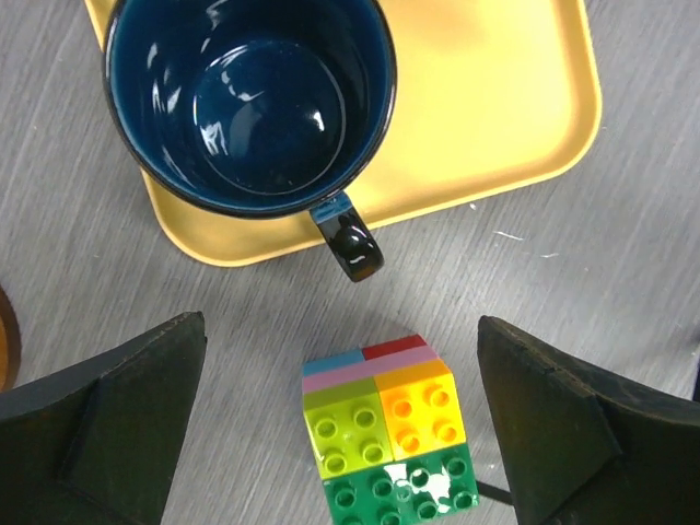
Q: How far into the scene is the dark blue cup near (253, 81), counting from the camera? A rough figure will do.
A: 211 millimetres
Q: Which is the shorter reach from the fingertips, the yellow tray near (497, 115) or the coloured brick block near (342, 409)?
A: The coloured brick block
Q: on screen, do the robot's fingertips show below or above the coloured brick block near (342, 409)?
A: Above
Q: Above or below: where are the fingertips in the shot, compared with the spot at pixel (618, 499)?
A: Above
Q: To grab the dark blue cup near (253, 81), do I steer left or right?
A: Left
